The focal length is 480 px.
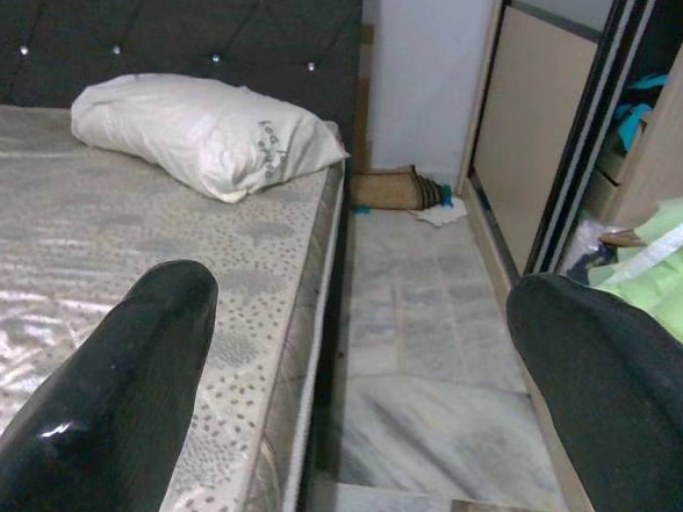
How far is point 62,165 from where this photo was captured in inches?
42.63

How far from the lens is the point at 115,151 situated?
3.794ft

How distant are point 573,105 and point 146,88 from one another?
3.159 ft

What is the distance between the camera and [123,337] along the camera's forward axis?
0.069 metres

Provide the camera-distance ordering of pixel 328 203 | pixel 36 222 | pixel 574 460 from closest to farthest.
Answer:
pixel 574 460 → pixel 36 222 → pixel 328 203

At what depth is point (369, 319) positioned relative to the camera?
1.272 metres

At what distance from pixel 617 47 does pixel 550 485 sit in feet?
2.732

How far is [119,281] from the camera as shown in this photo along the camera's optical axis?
70.6cm

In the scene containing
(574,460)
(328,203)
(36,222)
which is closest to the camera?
(574,460)

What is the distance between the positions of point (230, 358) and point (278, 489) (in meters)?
0.168

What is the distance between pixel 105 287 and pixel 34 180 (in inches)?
19.14

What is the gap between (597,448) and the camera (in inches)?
2.95

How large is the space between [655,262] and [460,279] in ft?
2.312

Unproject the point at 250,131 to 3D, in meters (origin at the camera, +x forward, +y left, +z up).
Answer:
(0.975, 0.189, 0.257)

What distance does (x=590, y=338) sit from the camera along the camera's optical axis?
0.255ft

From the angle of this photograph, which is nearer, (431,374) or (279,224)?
(279,224)

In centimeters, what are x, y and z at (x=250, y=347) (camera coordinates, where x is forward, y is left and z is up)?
(60.7, 11.8, -11.8)

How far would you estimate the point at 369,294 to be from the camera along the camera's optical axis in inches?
53.50

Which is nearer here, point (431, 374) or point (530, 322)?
point (530, 322)

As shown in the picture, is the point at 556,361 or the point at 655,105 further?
the point at 655,105

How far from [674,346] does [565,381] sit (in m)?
0.019

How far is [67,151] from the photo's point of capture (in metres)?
1.155

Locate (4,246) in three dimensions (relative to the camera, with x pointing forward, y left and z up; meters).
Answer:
(0.775, 0.562, 0.015)
